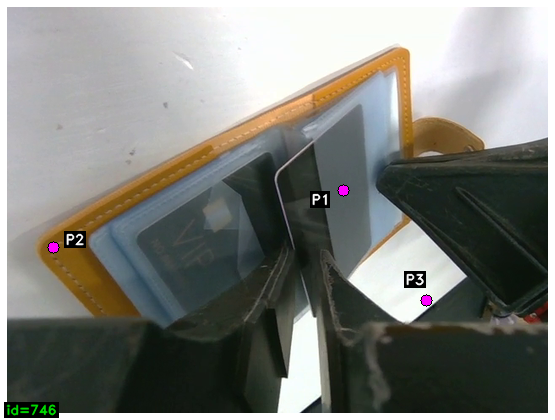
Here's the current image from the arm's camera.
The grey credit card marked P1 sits 15.9 cm from the camera.
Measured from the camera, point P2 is 10.6 cm away.
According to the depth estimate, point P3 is 29.0 cm from the camera.
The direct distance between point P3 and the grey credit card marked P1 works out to 18.2 cm.
